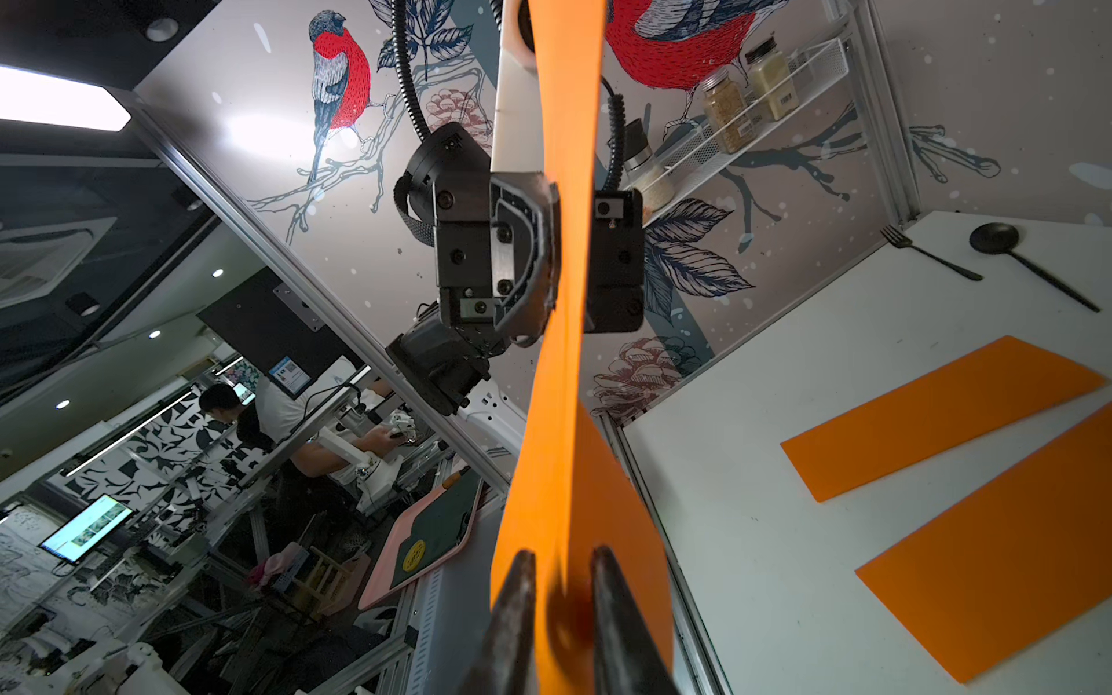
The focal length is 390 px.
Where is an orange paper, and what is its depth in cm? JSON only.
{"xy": [1009, 380], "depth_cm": 45.8}
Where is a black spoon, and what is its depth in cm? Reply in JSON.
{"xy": [994, 237], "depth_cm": 58.8}
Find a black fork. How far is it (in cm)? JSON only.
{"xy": [893, 235], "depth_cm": 73.7}
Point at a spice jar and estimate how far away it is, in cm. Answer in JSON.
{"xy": [766, 61], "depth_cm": 59.2}
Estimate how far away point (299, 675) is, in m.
1.006
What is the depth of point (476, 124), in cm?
67.8
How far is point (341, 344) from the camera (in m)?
0.918
